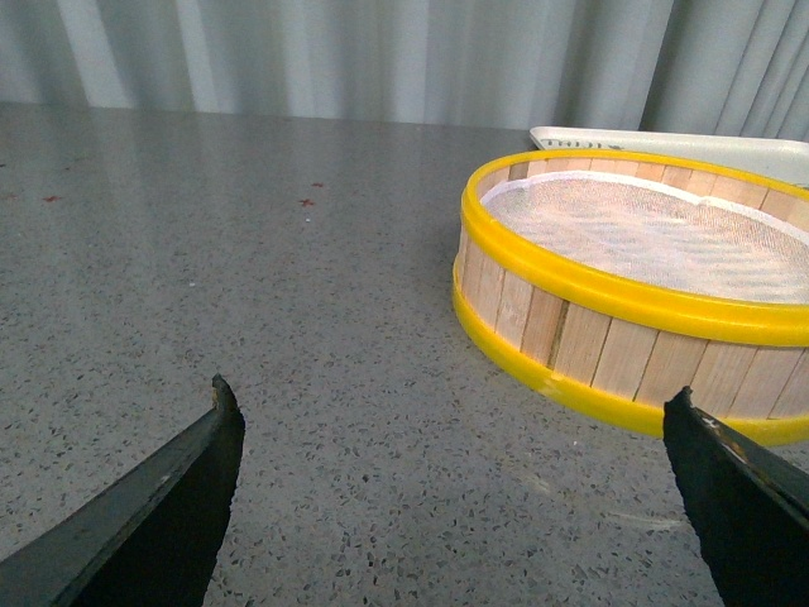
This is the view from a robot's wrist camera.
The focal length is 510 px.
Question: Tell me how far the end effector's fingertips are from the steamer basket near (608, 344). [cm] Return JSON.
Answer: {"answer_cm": 12.6}

